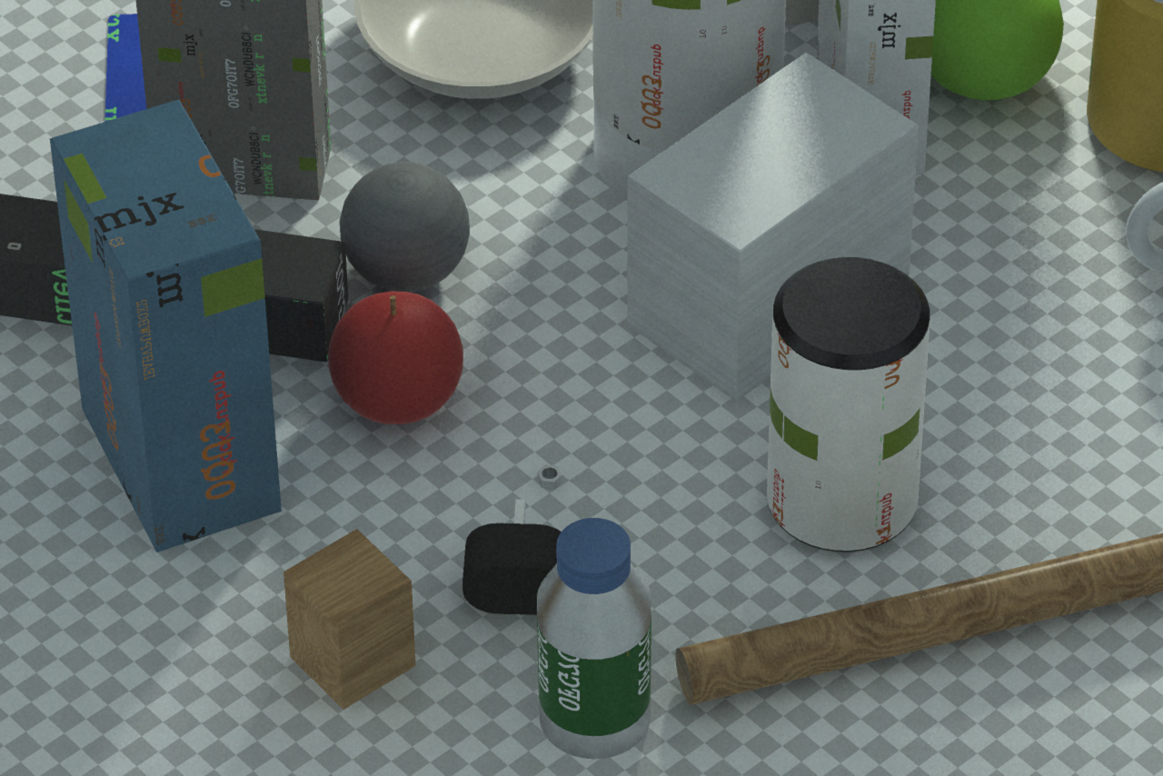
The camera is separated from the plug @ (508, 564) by 2.0 m.
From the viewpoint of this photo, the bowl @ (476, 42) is 2.3 m away.
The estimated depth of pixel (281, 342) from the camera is 2.1 m.
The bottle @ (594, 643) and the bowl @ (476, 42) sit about 0.5 m from each other.
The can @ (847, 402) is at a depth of 2.0 m.
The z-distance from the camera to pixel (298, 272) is 2.1 m.
